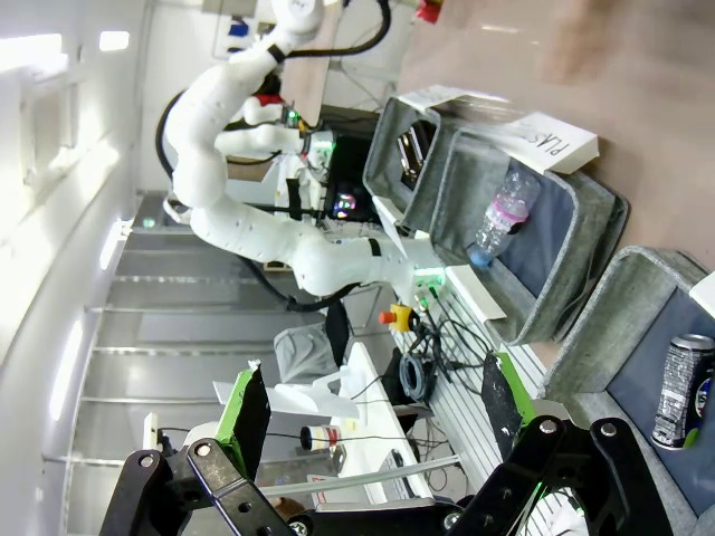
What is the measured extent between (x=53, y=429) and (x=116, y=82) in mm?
3359

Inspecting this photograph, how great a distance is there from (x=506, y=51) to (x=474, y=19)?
146 millimetres

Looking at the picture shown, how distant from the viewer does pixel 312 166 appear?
2.10 meters

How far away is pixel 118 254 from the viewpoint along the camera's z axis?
158.49 inches

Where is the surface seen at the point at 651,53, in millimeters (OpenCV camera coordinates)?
(357, -271, 349)

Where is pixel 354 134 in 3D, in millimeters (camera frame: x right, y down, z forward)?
(-17, -720, 1993)

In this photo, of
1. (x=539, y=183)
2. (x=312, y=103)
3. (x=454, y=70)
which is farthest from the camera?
(x=312, y=103)

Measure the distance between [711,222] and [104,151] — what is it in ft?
14.18

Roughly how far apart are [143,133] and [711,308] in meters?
5.76

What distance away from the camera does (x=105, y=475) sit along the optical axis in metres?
2.24

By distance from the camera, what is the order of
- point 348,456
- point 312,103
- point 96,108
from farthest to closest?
1. point 96,108
2. point 312,103
3. point 348,456

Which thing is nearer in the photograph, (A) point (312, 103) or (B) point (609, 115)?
(B) point (609, 115)

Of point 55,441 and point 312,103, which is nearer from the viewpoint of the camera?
point 312,103

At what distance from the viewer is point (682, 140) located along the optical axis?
1.097ft

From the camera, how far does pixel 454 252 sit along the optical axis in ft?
2.28

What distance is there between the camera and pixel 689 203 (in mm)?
335

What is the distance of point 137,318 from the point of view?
349.4cm

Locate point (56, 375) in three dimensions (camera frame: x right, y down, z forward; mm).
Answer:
(-2234, 737, 2383)

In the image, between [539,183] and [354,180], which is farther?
[354,180]

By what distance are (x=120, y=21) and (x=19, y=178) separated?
2.37 metres

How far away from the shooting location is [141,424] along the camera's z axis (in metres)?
2.70

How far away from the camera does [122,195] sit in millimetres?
4217

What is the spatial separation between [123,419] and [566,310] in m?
3.20
